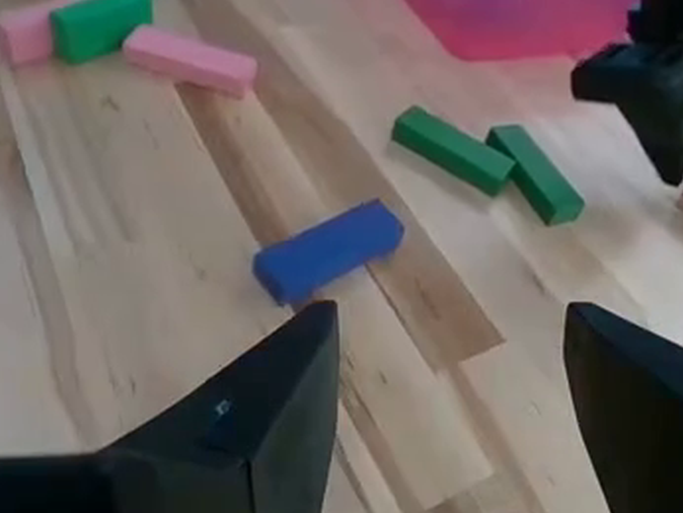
[request] Edge to edge, how wide is the blue block at pixel column 352, row 237, in cm? Leave out the unit.
[reply] 2.8
[request] Give the 3D distance separating the pink block at pixel column 164, row 52 and the green block at pixel column 423, row 131. Answer in cm. Leave out the unit.
[reply] 16.0
[request] What's the distance to the green block at pixel column 423, row 131 from the camera position, in cm? Leave out the unit.
[reply] 38.5
